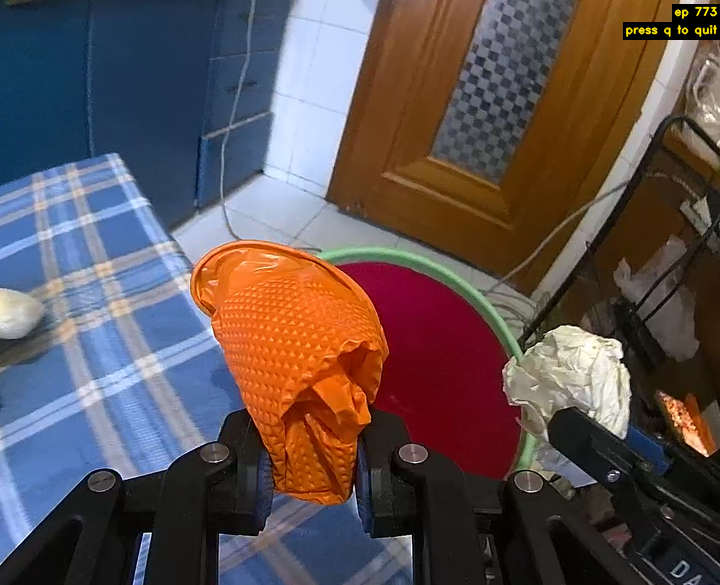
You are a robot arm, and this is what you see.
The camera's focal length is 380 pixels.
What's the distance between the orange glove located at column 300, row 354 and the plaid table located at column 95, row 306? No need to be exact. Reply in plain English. Straight-line distance, the orange glove located at column 300, row 354 to the plaid table located at column 95, row 306: 0.18 m.
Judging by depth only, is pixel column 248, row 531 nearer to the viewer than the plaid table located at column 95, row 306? Yes.
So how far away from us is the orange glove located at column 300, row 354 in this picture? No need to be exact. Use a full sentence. From where the picture was taken, the orange glove located at column 300, row 354 is about 0.08 m away.
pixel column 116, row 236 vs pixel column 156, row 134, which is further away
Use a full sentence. Of the two, pixel column 116, row 236 and pixel column 156, row 134, the farther is pixel column 156, row 134.
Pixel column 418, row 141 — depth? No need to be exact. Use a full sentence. The distance between the lens and pixel column 418, row 141 is 1.11 m.
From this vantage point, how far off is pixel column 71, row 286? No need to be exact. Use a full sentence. In camera coordinates, pixel column 71, row 286 has a depth of 0.19 m.
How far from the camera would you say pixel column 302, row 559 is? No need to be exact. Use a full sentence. The camera is separated from pixel column 302, row 559 by 0.13 m.
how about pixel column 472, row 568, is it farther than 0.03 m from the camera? Yes.
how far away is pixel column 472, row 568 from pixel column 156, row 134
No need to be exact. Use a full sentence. The distance of pixel column 156, row 134 from pixel column 472, row 568 is about 0.96 m.
